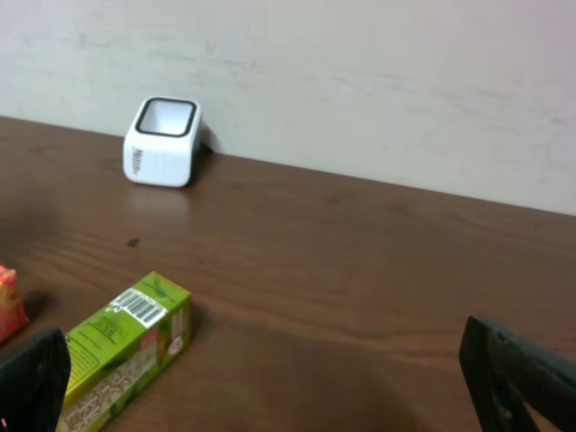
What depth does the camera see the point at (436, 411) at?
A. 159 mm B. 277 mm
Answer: B. 277 mm
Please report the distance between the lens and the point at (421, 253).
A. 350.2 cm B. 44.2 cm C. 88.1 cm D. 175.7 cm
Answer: B. 44.2 cm
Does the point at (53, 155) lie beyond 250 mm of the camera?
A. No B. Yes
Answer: B. Yes
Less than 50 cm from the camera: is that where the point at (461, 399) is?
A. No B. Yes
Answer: B. Yes
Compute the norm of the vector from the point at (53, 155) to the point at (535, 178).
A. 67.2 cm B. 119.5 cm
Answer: A. 67.2 cm
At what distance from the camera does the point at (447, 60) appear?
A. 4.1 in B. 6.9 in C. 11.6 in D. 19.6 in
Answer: D. 19.6 in
